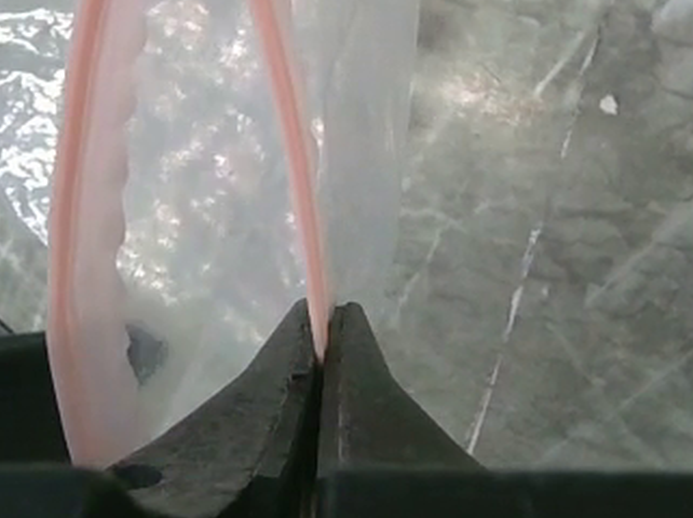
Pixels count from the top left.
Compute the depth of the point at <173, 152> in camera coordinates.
351 mm

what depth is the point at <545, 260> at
258 mm

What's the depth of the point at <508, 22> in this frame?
242 mm

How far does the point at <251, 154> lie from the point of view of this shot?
324 mm

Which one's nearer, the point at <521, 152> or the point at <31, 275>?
The point at <521, 152>

